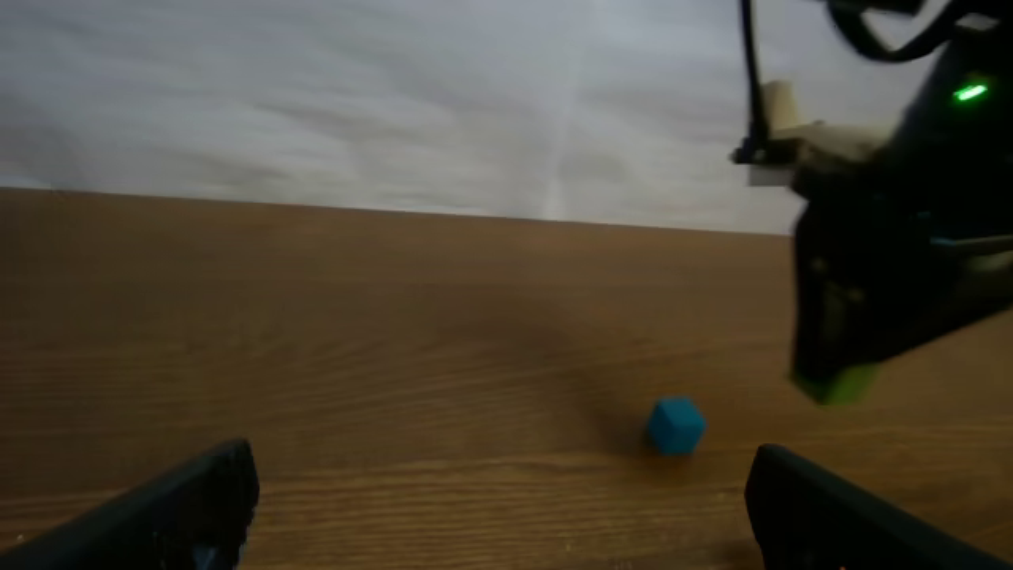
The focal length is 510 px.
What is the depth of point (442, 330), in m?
0.43
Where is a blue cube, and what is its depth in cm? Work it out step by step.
Position in the image: (673, 425)
Endpoints: (646, 426), (706, 426)
Apparent size = 706 - 646 = 60 px
Actual size ≈ 3.9 cm
Depth = focal length × actual size / apparent size = 510 × 3.9 / 60 = 33.1 cm
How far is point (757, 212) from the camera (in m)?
0.76
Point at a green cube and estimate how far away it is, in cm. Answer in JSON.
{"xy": [834, 380], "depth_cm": 24.6}
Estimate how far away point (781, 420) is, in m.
0.40
